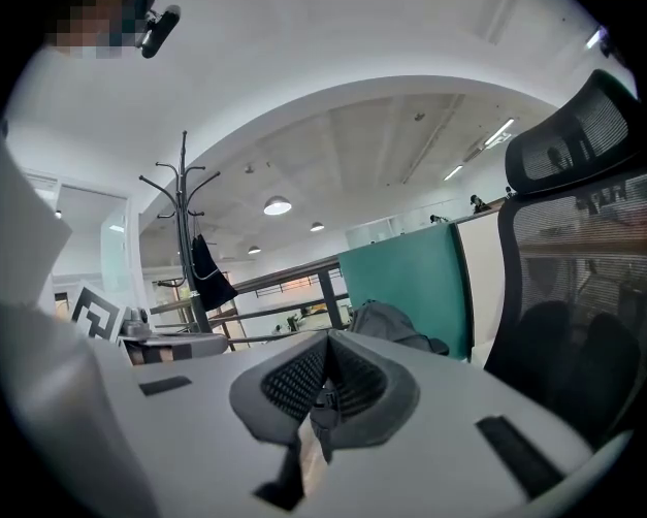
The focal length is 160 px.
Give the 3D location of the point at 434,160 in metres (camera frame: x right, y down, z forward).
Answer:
(3.592, -3.193, 3.873)

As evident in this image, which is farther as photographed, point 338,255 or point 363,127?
point 363,127

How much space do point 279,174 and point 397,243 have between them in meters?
3.62

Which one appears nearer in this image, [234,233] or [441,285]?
[441,285]

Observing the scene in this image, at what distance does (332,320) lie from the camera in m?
0.87

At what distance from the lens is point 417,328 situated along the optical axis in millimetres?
706

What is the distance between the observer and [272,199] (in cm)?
253.1

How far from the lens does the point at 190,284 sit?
21.32 inches

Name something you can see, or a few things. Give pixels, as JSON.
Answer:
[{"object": "pale tag", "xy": [310, 445]}]

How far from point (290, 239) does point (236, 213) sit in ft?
7.44

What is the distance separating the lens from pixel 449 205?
4865 millimetres

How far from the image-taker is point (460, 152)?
3.28 m

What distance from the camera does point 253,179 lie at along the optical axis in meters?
3.23

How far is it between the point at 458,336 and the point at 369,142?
4.18 meters

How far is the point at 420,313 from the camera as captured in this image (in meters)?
0.70

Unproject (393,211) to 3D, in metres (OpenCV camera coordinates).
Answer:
(2.599, -1.781, 5.353)

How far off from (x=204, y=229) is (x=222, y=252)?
2.944 feet

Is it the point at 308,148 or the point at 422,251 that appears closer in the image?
the point at 422,251
